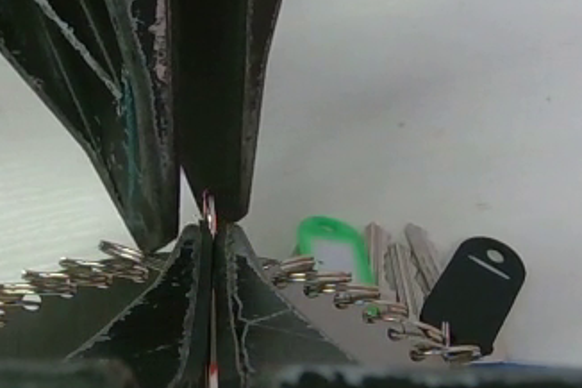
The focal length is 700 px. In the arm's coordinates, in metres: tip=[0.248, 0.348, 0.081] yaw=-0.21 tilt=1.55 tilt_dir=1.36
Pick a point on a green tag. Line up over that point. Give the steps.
Green tag: at (325, 238)
Going straight down, the gripper lands at: (232, 372)
Error right in the image ≈ 0.033 m
Error up in the image ≈ 0.044 m
Image right, in the arm's axes = (cos(yaw), sin(yaw)) = (cos(-0.21), sin(-0.21)) = (0.978, -0.208)
Image up, in the arm's axes = (-sin(yaw), cos(yaw)) = (0.208, 0.978)
Move = error right × image right + error up × image up = 0.033 × (0.978, -0.208) + 0.044 × (0.208, 0.978) = (0.041, 0.036) m
Goal = tip + move = (0.248, 0.348) + (0.041, 0.036) = (0.289, 0.384) m
Length of the move = √(0.041² + 0.036²) = 0.055 m
Lined up before the move (within 0.02 m)? 0.055 ≥ 0.02, so no
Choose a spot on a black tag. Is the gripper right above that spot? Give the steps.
Black tag: at (472, 295)
Going straight down, the gripper lands at: (232, 372)
Error right in the image ≈ 0.075 m
Error up in the image ≈ 0.018 m
Image right, in the arm's axes = (cos(yaw), sin(yaw)) = (cos(-0.21), sin(-0.21)) = (0.978, -0.208)
Image up, in the arm's axes = (-sin(yaw), cos(yaw)) = (0.208, 0.978)
Move = error right × image right + error up × image up = 0.075 × (0.978, -0.208) + 0.018 × (0.208, 0.978) = (0.077, 0.002) m
Goal = tip + move = (0.248, 0.348) + (0.077, 0.002) = (0.325, 0.350) m
Length of the move = √(0.077² + 0.002²) = 0.077 m
Lined up (within 0.02 m)? 0.077 ≥ 0.02, so no
